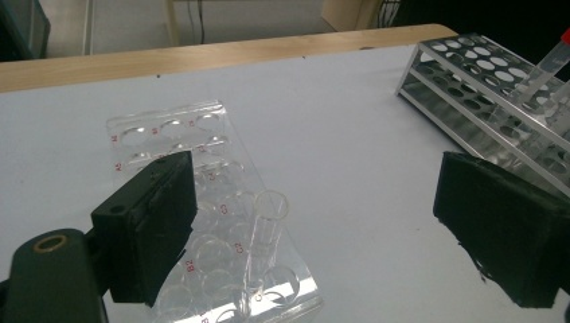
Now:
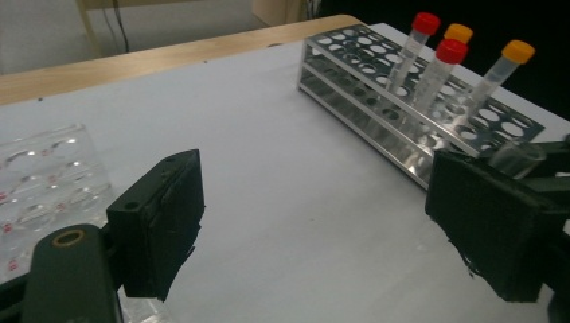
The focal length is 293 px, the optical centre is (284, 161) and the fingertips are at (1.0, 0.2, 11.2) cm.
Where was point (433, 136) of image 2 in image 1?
[563, 163]
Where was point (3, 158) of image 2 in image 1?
[158, 124]
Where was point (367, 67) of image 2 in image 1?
[488, 79]
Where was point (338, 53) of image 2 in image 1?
[453, 61]
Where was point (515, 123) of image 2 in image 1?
out of view
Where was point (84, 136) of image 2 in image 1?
[222, 112]
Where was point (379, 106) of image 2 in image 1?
[496, 122]
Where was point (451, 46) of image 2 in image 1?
out of view
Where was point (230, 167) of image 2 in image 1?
[335, 163]
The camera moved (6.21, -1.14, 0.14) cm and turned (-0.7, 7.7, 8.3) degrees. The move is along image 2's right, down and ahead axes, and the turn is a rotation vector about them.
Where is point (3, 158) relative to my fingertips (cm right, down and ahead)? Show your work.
Match in image 1: (158, 124)
Lens distortion: small
Corrected for the turn = (158, 124) rotated by (0.7, -7.7, -8.3) degrees = (103, 141)
Parallax in x = 103 - 3 = 100 px
Pixels from centre = 103 - 284 = -181 px
Depth = (focal length * move right - pixels from centre * move ahead) / parallax = (293 * 6.21 - (-181) * 0.14) / 100 = (1819.53 - (-25.34)) / 100 = 1844.87 / 100 = 18.4 cm
Right of the camera ≈ -17.9 cm
Down from the camera ≈ -0.2 cm
From the fingertips = (right, down, depth) - fingertips = (-17.9, -0.2, 18.4) - (1.0, 0.2, 11.2) = (-18.9, -0.4, 7.2) cm
Between the fingers? no
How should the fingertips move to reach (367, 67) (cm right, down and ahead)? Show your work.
Match in image 1: (488, 79)
Lens distortion: small
Corrected for the turn = (488, 79) rotated by (0.7, -7.7, -8.3) degrees = (422, 58)
Parallax in x = 422 - 367 = 55 px
Pixels from centre = 422 - 284 = 138 px
Depth = (focal length * move right - pixels from centre * move ahead) / parallax = (293 * 6.21 - 138 * 0.14) / 55 = (1819.53 - 19.32) / 55 = 1800.21 / 55 = 32.7 cm
Right of the camera = (x - centre x) * depth / focal length = (367 - 284) * 32.7 / 293 = 9.3 cm
Down from the camera = (y - centre y) * depth / focal length = (67 - 161) * 32.7 / 293 = -10.5 cm
From the fingertips = (right, down, depth) - fingertips = (9.3, -10.5, 32.7) - (1.0, 0.2, 11.2) = (8.3, -10.7, 21.5) cm
Between the fingers? no
